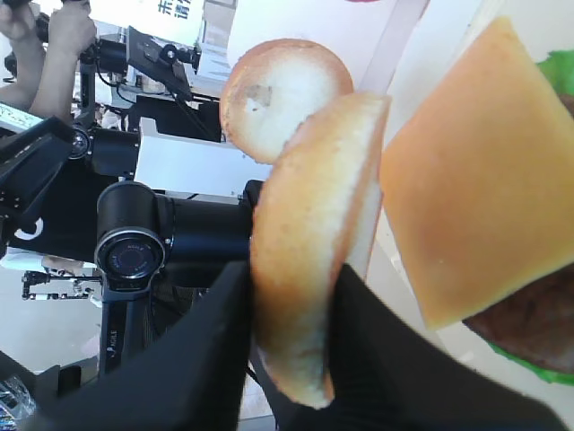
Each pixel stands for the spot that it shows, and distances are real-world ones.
pixel (534, 186) to pixel (388, 181) dist:
8 centimeters
closest to lens, pixel (250, 131) or pixel (388, 181):
pixel (388, 181)
depth at pixel (534, 186):
14 centimeters
closer to viewer pixel (472, 221) vs pixel (178, 361):
pixel (178, 361)
pixel (275, 118) depth value:
31 centimeters
depth at pixel (273, 267):
10 centimeters
